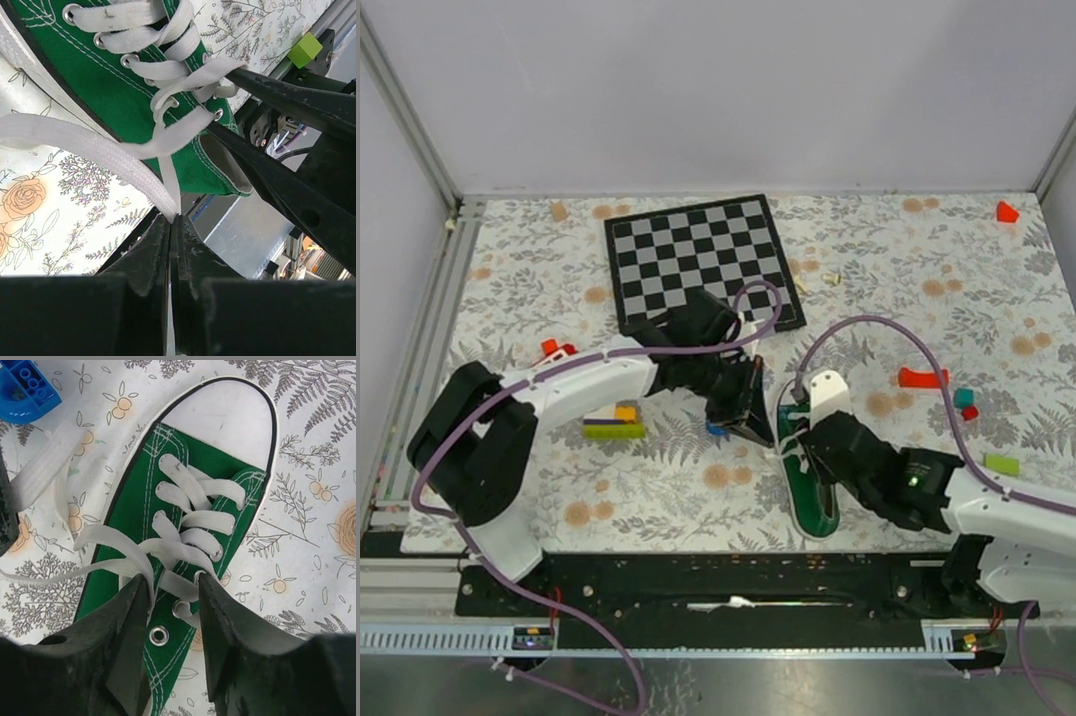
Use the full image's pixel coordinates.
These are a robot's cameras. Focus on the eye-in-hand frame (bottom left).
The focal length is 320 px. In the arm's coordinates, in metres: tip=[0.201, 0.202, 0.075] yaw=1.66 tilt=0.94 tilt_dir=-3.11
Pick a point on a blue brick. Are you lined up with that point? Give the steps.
Blue brick: pixel (24, 386)
Spot straight below the gripper: (172, 580)
Offset right in the picture: about -0.091 m
Offset up in the picture: about 0.121 m
Picture right, in the arm's axes = (cos(yaw), sin(yaw)) = (cos(1.66), sin(1.66)) = (-0.089, 0.996)
Picture up, in the arm's axes = (-sin(yaw), cos(yaw)) = (-0.996, -0.089)
Move = offset right * picture right + offset up * picture up = -0.091 * (-0.089, 0.996) + 0.121 * (-0.996, -0.089) = (-0.112, -0.101) m
Goal = tip + move = (0.201, 0.202) + (-0.112, -0.101) = (0.089, 0.101) m
Length of the move = sqrt((-0.112)^2 + (-0.101)^2) = 0.151 m
Lined up (within 0.02 m)? 0.151 >= 0.02, so no
